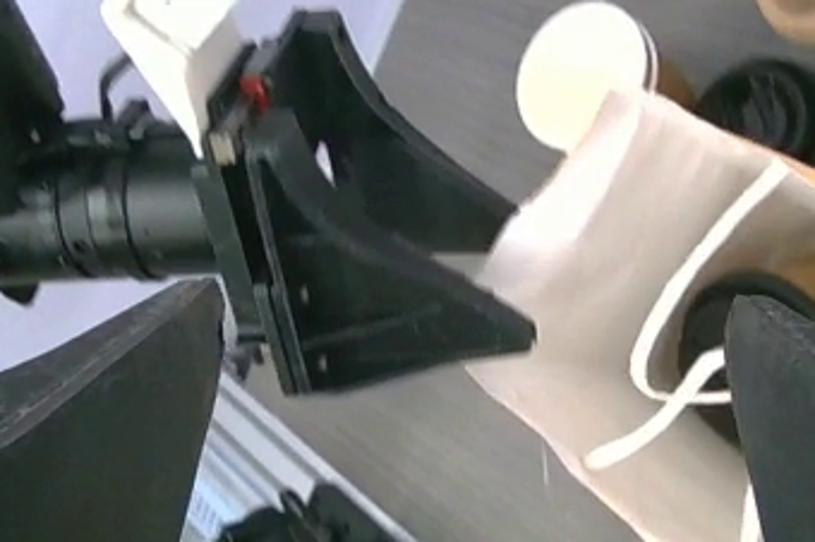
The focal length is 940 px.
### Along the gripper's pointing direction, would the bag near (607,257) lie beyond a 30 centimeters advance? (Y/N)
N.

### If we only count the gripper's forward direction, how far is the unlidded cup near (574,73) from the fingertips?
0.333 meters.

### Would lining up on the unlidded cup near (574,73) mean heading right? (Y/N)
Y.

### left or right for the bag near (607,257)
Right.

